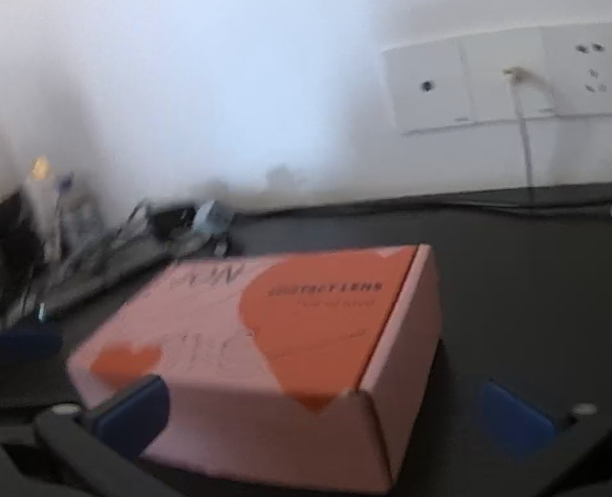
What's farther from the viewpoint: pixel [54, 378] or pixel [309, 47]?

Pixel [309, 47].

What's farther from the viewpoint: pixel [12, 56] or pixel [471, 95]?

Pixel [12, 56].

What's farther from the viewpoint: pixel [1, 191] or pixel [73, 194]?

Pixel [1, 191].

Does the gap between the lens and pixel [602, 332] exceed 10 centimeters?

Yep.

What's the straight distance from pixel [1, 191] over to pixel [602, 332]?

113.7 centimeters.

